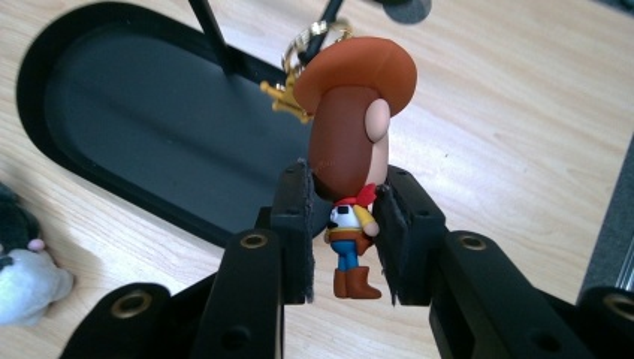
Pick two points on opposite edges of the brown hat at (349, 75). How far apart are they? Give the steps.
Physical span ≈ 3.5 cm
Edges: (301, 74), (416, 78)
Span in the image = √((416 − 301)² + (78 − 74)²) = 115 px
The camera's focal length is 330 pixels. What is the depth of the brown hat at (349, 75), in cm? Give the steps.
Depth = focal length × physical span ÷ span in the image = 330 × 3.5 ÷ 115 = 10.0 cm
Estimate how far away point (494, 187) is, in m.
0.298
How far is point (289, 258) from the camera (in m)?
0.082
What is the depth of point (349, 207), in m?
0.098
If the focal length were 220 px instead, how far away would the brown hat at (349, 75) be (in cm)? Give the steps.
Depth = focal length × physical span ÷ span in the image = 220 × 3.5 ÷ 115 = 6.7 cm
